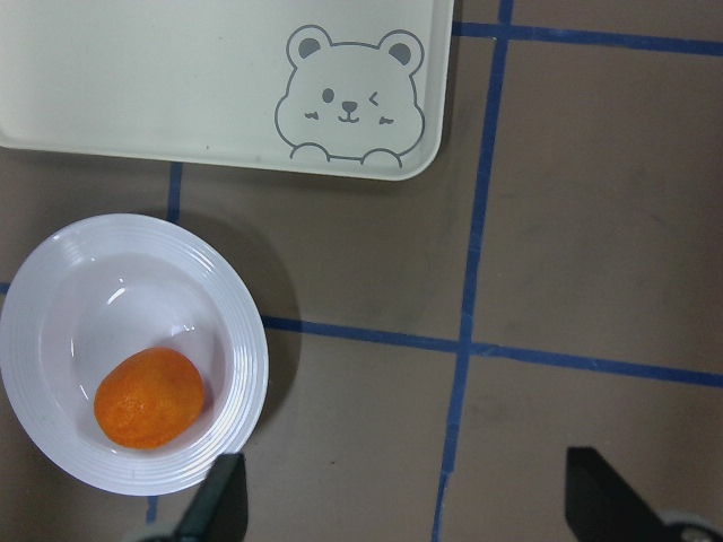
Could the gripper sweep through the whole right half of the photo and hit the orange at x=149, y=400?
Answer:
no
Should the camera swing left or right to carry the orange at x=149, y=400 away from the centre of the view?
Answer:
right
Moving sideways at a steady speed, the round white plate at x=119, y=285 would exit the picture slowest by heading which way, left or right?
Answer:
right
